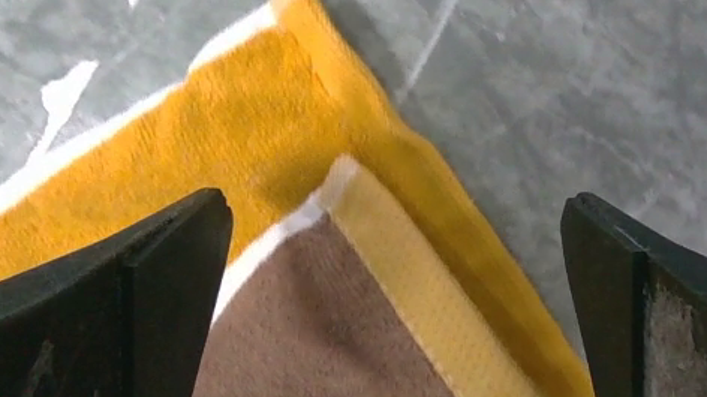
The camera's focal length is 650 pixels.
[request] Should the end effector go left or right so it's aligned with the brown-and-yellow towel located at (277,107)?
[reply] left
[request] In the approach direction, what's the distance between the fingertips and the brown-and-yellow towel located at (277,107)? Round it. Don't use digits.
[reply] three centimetres
